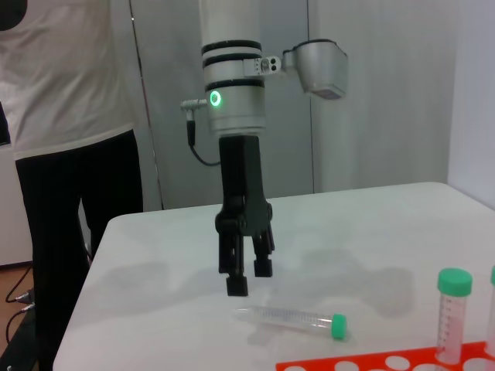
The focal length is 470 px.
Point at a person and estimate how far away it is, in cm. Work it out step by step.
Location: (69, 155)
Edges: (20, 186), (139, 168)
Apparent span = sqrt((139 - 20)^2 + (186 - 168)^2) = 120 px
Real span: about 27.9 cm
Depth = focal length * real span / apparent span = 470 * 27.9 / 120 = 109.3 cm
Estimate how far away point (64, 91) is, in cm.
96.7
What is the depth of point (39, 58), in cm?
91.6
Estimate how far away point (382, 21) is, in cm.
117.0
